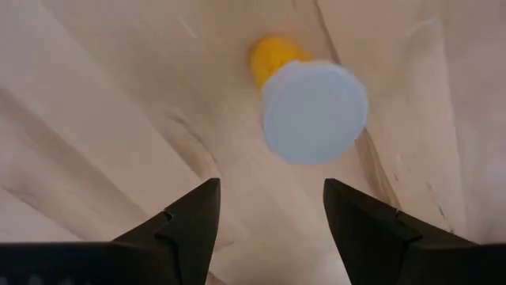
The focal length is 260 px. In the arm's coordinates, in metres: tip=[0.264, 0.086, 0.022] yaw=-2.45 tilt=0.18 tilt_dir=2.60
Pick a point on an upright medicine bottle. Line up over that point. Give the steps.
Upright medicine bottle: at (314, 111)
Where the gripper would land: (267, 146)
Error right in the image ~ 0.003 m
Error up in the image ~ 0.047 m
Image right, in the arm's axes = (cos(yaw), sin(yaw)) = (cos(-2.45), sin(-2.45)) = (-0.770, -0.638)
Image up, in the arm's axes = (-sin(yaw), cos(yaw)) = (0.638, -0.770)
Move = error right * image right + error up * image up = 0.003 * (-0.770, -0.638) + 0.047 * (0.638, -0.770) = (0.028, -0.038) m
New position = tip + move = (0.264, 0.086) + (0.028, -0.038) = (0.292, 0.048) m
Length of the move = sqrt(0.028**2 + (-0.038)**2) = 0.047 m
Lined up already (within 0.02 m)? 0.047 >= 0.02, so no
